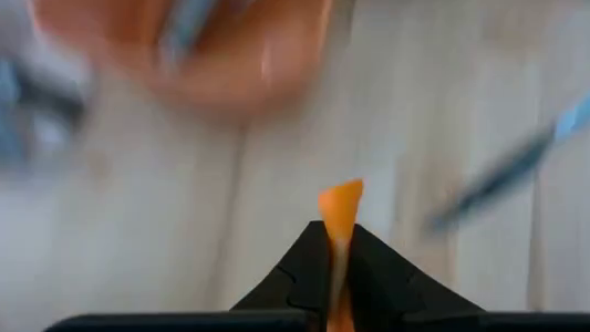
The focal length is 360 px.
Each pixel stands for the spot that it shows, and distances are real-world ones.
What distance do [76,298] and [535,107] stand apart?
317 millimetres

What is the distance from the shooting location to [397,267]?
0.243 feet

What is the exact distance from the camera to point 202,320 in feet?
0.116

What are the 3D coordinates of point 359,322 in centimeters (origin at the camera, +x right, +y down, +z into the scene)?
(1.5, 3.7, 8.3)

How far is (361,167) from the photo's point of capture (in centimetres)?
23.0

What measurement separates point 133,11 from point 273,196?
15.3cm

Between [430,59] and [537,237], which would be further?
[430,59]

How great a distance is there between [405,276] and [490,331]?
0.036m

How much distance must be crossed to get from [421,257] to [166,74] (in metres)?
0.178

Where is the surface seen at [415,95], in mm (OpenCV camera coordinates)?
(81, -47, 239)

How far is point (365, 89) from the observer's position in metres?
0.242

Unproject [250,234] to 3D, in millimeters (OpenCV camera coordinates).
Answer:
(-27, 42, 223)

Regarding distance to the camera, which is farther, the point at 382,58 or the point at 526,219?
the point at 382,58

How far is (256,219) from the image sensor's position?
0.225 m

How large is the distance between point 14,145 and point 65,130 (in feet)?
0.101

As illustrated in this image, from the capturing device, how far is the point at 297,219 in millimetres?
224

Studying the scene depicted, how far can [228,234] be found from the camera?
0.732 feet

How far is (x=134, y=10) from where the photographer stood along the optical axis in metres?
0.241

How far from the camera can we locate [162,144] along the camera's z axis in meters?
0.238

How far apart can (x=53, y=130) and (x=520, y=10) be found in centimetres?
33.3
